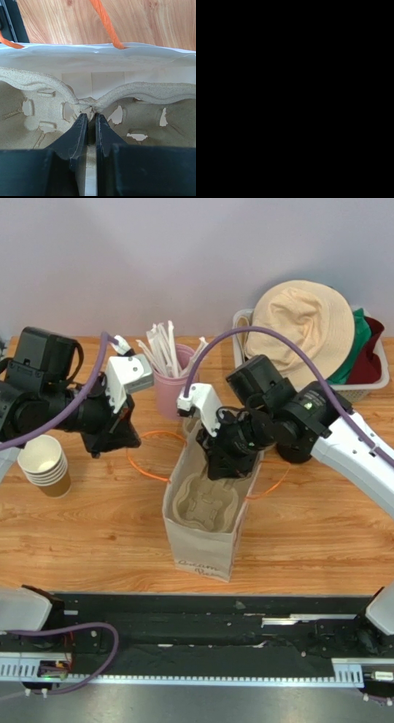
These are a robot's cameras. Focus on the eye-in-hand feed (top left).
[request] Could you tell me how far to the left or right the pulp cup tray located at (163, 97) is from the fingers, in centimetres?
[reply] 5.3 cm to the right or so.
